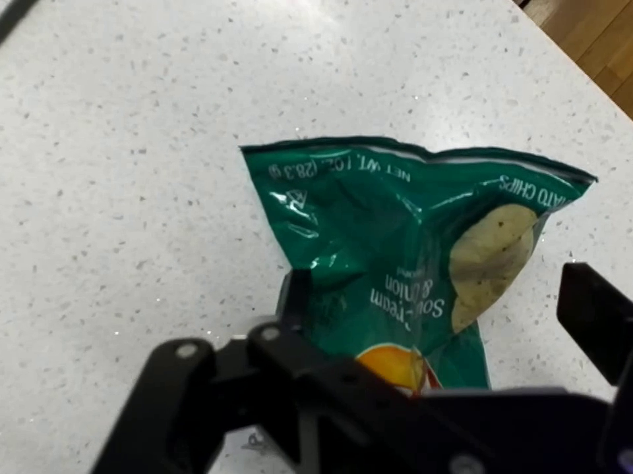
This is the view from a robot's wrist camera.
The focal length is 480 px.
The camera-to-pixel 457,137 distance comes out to 22.5 centimetres.
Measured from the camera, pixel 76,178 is 22.5 centimetres away.
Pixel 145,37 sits 21.9 centimetres from the camera.
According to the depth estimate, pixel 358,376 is 9.2 centimetres from the camera.
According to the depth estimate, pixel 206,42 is 21.9 centimetres from the camera.
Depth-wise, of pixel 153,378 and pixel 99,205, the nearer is pixel 153,378.
